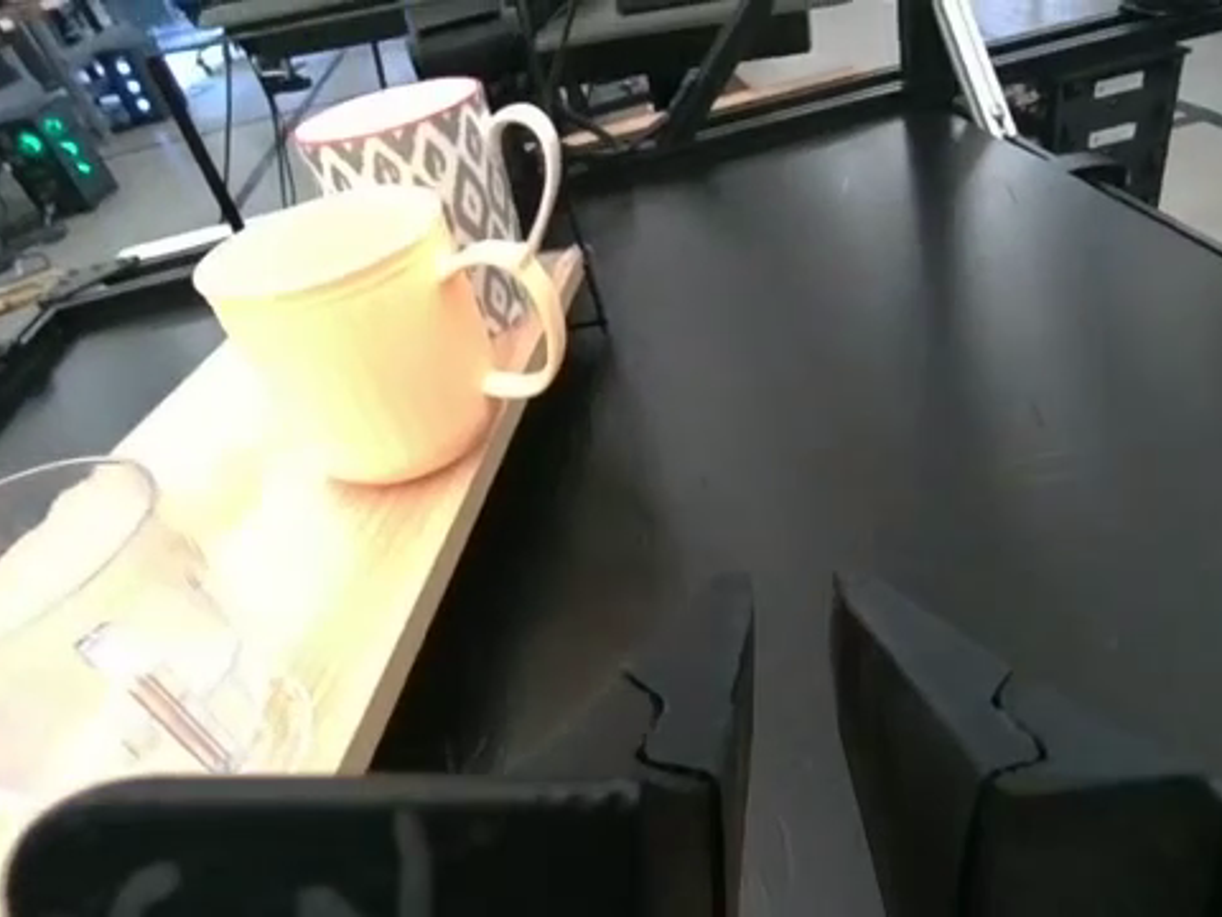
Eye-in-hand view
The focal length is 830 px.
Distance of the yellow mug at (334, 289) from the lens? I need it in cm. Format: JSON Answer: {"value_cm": 25.9}
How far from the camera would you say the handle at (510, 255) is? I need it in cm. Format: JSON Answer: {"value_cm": 27.6}
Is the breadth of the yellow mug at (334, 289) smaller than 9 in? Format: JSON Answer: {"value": true}
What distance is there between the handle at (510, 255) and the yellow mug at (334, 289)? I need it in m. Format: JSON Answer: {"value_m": 0.056}
